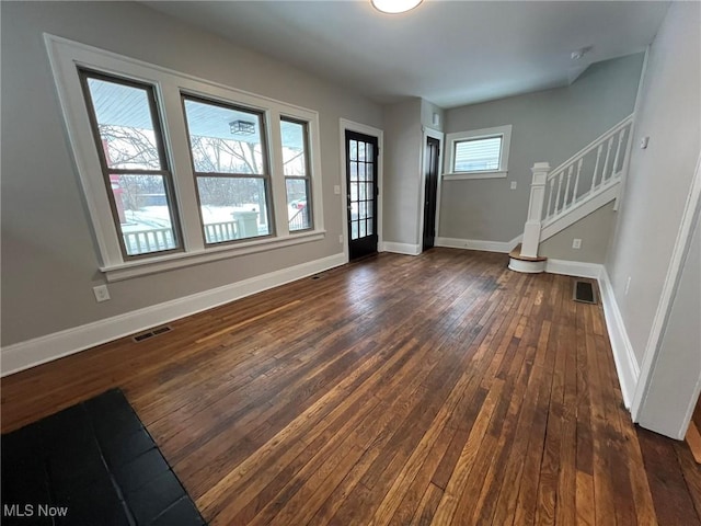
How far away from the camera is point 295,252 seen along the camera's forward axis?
3.78 metres

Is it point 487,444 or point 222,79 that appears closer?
point 487,444

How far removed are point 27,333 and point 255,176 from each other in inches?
90.1

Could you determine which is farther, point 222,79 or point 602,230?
point 602,230

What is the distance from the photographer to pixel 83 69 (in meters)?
2.03

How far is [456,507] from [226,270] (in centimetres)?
282

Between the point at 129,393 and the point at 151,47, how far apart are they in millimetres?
2696

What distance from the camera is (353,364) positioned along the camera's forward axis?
1.95 metres

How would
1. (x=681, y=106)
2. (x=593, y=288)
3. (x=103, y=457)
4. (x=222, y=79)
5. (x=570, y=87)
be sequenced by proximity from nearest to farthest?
(x=103, y=457) < (x=681, y=106) < (x=222, y=79) < (x=593, y=288) < (x=570, y=87)

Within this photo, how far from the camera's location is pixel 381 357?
6.64 feet

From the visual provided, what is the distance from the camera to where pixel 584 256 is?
3668 millimetres

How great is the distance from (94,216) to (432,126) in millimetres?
4896

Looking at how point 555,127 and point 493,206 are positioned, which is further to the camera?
point 493,206

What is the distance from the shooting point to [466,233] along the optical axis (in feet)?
18.1

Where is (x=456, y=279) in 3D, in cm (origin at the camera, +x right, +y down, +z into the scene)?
(142, 23, 368)

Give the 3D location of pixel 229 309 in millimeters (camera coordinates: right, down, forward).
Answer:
(-1287, 495, 2910)

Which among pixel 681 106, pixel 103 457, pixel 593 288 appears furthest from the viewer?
pixel 593 288

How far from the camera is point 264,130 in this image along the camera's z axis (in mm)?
3201

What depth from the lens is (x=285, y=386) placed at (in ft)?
5.74

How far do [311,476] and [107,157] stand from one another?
8.87ft

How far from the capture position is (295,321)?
261 centimetres

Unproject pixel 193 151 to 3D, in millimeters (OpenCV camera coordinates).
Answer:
(-1539, -1089, 2680)

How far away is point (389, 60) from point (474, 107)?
102 inches
